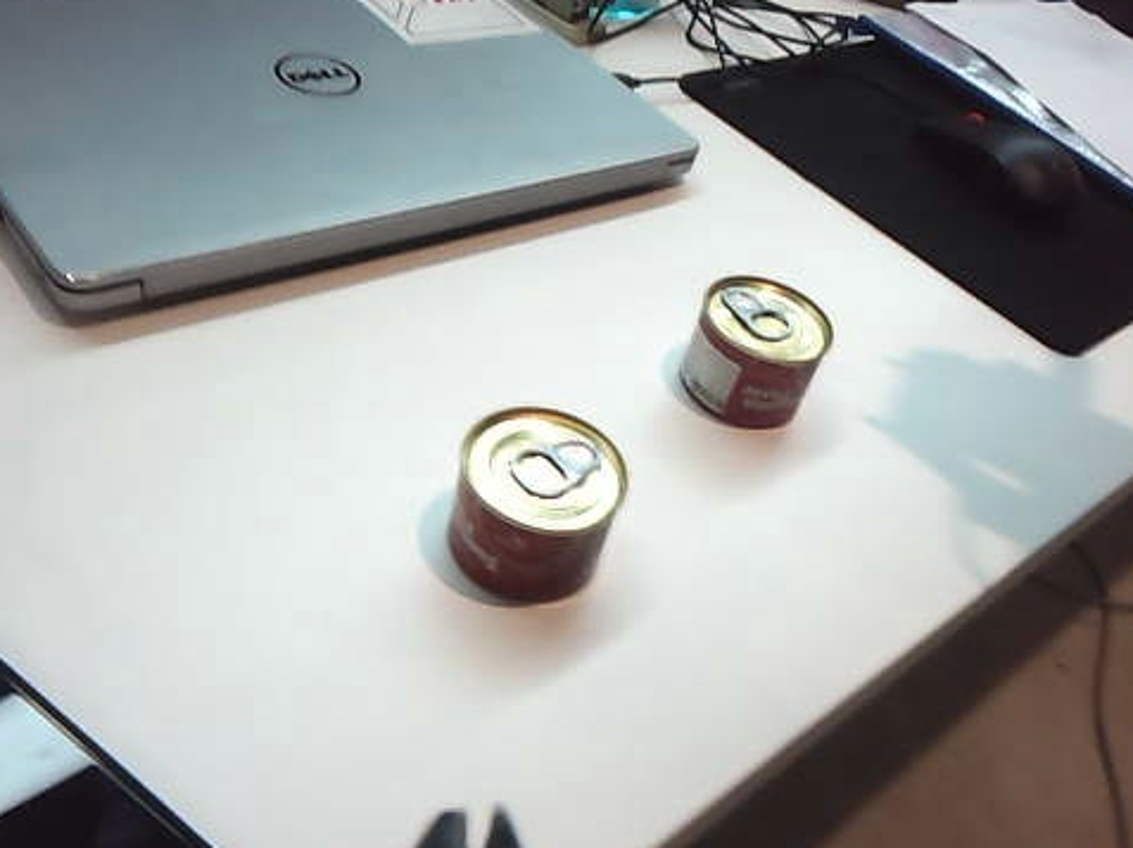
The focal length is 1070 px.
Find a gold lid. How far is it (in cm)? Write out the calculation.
Pixel: (540, 466)
Edges: (465, 450), (626, 490)
Size in the image = sqrt((626 - 465)^2 + (490 - 450)^2) = 166 px
True size: about 5.3 cm
Distance from the camera = focal length * true size / size in the image = 1070 * 5.3 / 166 = 34.2 cm
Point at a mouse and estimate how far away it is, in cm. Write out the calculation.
Pixel: (1015, 160)
Edges: (933, 118), (1082, 196)
Size in the image = sqrt((1082 - 933)^2 + (196 - 118)^2) = 168 px
True size: about 9.9 cm
Distance from the camera = focal length * true size / size in the image = 1070 * 9.9 / 168 = 63.1 cm
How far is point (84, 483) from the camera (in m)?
0.342
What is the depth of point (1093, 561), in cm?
153.3
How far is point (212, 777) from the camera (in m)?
0.283
